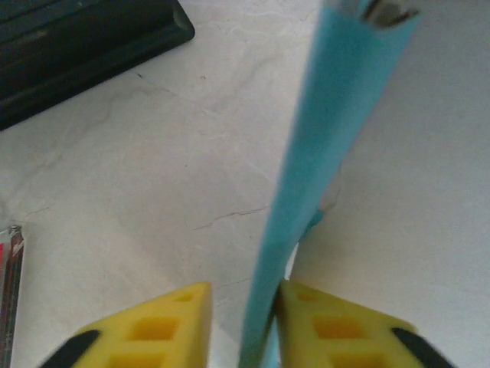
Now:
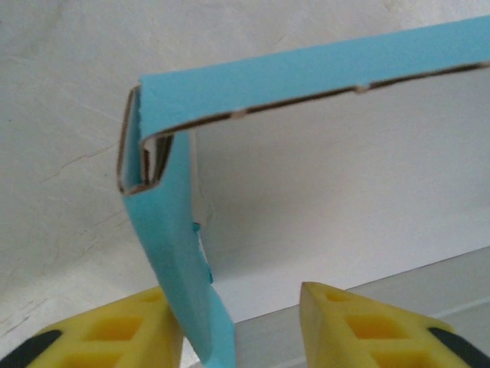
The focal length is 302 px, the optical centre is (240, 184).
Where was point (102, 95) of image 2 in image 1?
[268, 157]
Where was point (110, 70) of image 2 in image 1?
[281, 134]
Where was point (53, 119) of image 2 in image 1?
[221, 171]
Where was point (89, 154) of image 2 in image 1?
[241, 212]
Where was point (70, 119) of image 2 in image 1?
[234, 175]
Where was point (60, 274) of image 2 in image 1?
hidden
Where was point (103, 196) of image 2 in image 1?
[243, 257]
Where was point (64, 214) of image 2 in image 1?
[204, 266]
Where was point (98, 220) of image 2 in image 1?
[231, 280]
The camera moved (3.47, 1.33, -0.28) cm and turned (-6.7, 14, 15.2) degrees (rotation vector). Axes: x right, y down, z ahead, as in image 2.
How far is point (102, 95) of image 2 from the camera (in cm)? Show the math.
Match in image 1: (268, 157)
Lens distortion: small
Without the rotation = (268, 157) rotated by (6.7, -14, -15.2) degrees = (181, 124)
Parallax in x = 181 − 102 = 79 px
Pixels from centre = 181 − 240 = -59 px
Depth = (focal length × move right − pixels from centre × move ahead) / parallax = (302 × 3.47 − (-59) × (-0.28)) / 79 = (1047.94 − 16.52) / 79 = 1031.42 / 79 = 13.1 cm
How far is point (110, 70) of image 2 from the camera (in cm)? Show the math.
Match in image 1: (281, 134)
Lens distortion: small
Without the rotation = (281, 134) rotated by (6.7, -14, -15.2) degrees = (188, 97)
Parallax in x = 188 − 110 = 78 px
Pixels from centre = 188 − 240 = -52 px
Depth = (focal length × move right − pixels from centre × move ahead) / parallax = (302 × 3.47 − (-52) × (-0.28)) / 78 = (1047.94 − 14.56) / 78 = 1033.38 / 78 = 13.2 cm
